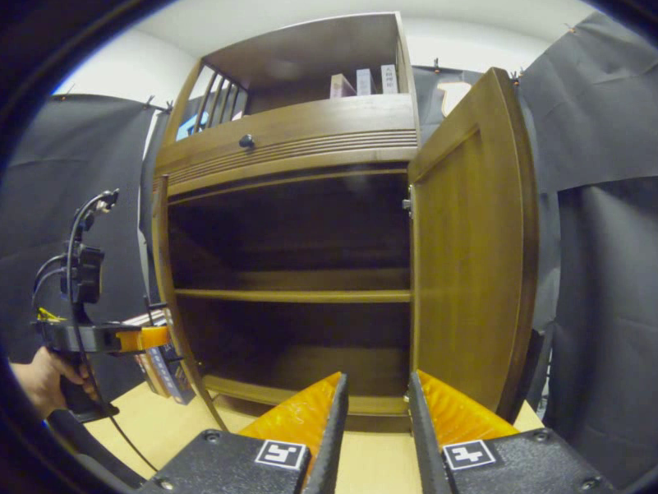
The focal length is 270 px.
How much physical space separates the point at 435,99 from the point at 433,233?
1016 mm

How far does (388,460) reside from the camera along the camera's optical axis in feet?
1.18

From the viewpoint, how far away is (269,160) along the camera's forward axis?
0.41 meters

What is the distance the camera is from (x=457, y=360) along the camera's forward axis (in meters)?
0.18

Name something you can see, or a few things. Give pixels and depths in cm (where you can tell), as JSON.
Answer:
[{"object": "light wooden floor", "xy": [368, 480]}, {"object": "shelf", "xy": [294, 293], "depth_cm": 43.5}, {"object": "brown wooden shoe cabinet", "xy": [294, 139], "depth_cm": 40.1}]

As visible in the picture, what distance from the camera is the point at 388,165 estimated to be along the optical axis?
370 millimetres

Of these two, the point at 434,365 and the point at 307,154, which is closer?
the point at 434,365

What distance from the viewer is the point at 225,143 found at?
17.22 inches

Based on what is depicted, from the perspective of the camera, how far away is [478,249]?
0.14 metres

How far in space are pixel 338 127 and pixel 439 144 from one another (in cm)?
23.1

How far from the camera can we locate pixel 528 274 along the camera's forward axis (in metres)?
0.09

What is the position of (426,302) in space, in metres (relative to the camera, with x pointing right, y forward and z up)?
(0.121, 0.306, -0.078)

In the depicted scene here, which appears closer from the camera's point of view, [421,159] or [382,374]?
[421,159]

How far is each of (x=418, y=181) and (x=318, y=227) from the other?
0.42m

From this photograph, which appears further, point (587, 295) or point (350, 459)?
point (587, 295)

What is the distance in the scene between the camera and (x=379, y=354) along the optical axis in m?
0.67

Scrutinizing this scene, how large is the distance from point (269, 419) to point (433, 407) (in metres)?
0.07

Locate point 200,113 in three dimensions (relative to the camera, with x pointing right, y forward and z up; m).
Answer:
(-0.377, 0.581, 0.422)
